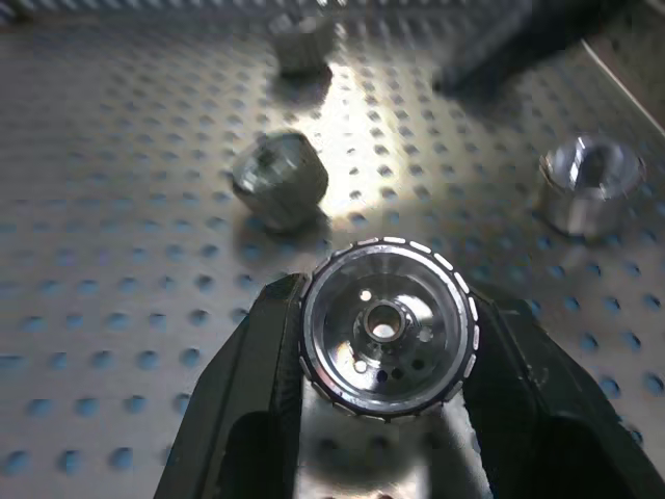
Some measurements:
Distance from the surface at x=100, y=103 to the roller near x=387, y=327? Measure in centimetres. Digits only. 23.1
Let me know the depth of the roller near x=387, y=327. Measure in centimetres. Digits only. 9.6
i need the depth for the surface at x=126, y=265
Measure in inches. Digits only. 6.5
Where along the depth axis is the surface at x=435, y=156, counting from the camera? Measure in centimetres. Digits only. 20.2
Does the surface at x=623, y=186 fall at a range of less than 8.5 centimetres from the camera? No.
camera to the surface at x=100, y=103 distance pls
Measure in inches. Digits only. 9.4
